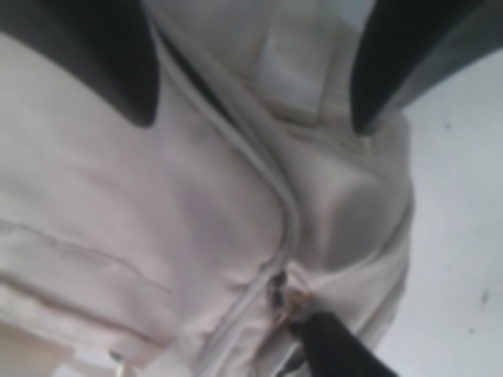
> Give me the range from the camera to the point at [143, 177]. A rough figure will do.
31 centimetres
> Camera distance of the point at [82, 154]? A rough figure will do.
30 centimetres
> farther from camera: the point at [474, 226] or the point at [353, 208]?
the point at [474, 226]
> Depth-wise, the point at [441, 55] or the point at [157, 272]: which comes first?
the point at [441, 55]
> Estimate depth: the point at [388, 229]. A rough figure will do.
21 centimetres
